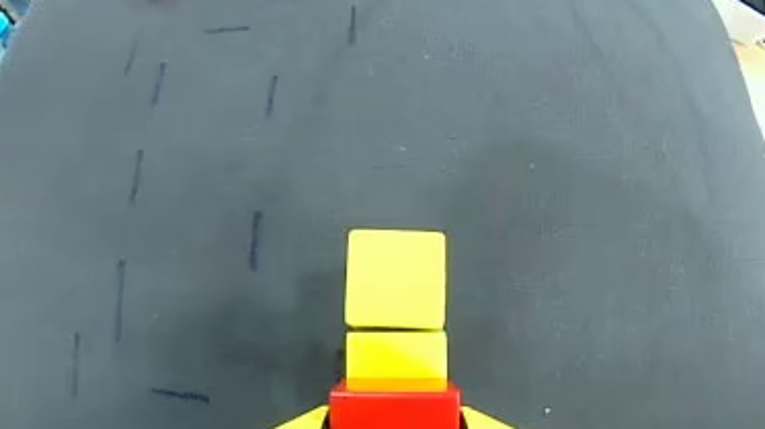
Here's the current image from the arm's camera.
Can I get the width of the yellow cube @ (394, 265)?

About 0.030 metres.

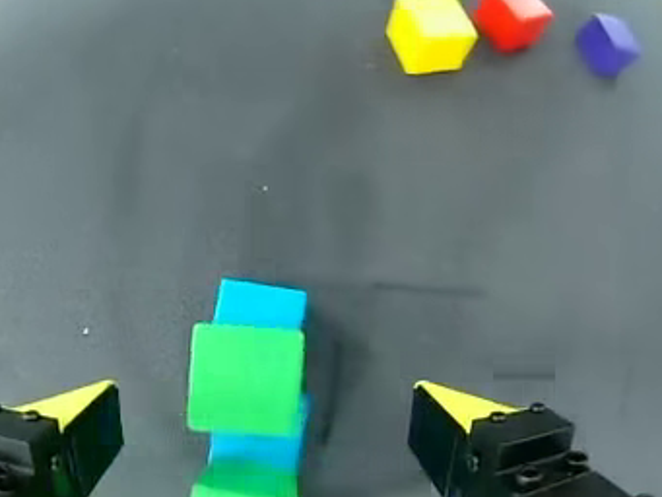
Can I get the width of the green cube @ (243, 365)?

About 0.030 metres.

